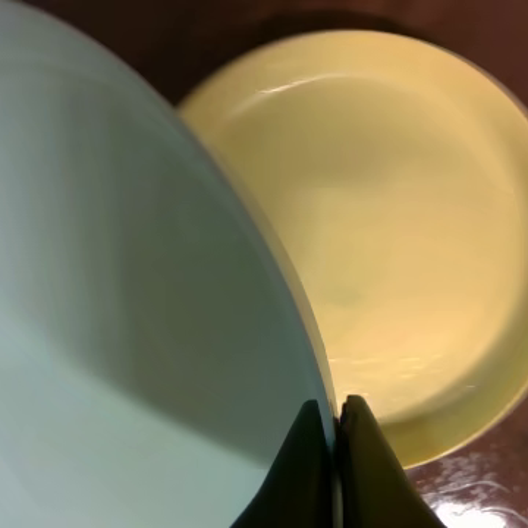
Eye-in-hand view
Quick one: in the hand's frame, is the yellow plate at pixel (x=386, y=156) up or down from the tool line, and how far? Move 24mm up.
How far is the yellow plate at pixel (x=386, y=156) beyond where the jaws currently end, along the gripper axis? Roughly 148mm ahead of the tips.
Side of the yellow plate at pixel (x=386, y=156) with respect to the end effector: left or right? For the yellow plate at pixel (x=386, y=156), it's right.
